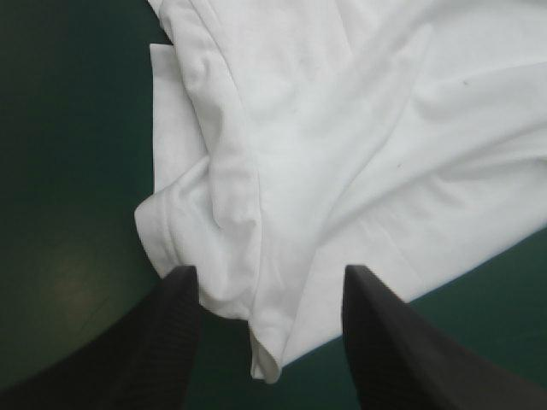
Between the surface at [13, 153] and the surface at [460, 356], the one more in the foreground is the surface at [460, 356].
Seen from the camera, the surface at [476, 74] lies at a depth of 30.2 cm.
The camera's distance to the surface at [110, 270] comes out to 28.4 cm.
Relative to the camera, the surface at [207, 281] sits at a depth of 25.2 cm.
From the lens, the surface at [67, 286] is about 28.3 cm away.
